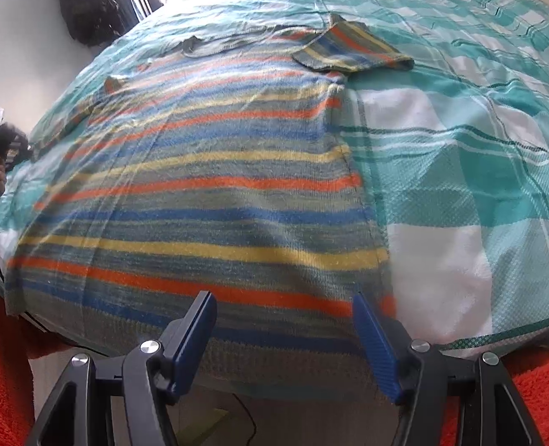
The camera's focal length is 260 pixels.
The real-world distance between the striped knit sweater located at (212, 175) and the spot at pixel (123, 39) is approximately ninety-eight centimetres.
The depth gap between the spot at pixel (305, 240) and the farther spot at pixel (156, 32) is forty-one centimetres.
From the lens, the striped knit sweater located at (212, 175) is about eighteen centimetres away.
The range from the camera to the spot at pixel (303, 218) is fifteen centimetres.
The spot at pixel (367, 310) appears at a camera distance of nine centimetres.
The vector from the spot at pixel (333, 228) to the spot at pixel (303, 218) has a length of two centimetres.
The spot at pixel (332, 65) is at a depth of twenty-six centimetres.
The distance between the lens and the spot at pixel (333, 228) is fifteen centimetres.
